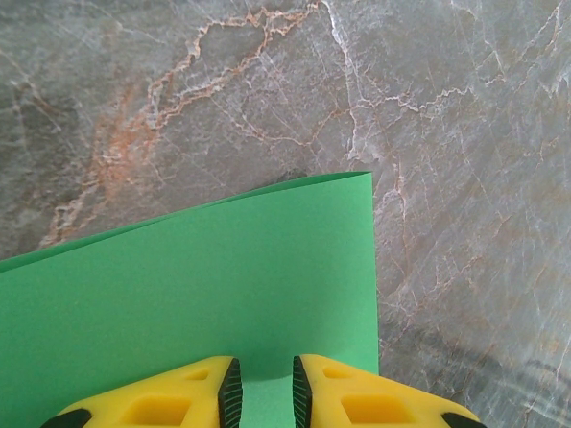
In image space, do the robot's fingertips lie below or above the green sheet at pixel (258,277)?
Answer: below
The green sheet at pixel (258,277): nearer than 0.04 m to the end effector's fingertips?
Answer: yes
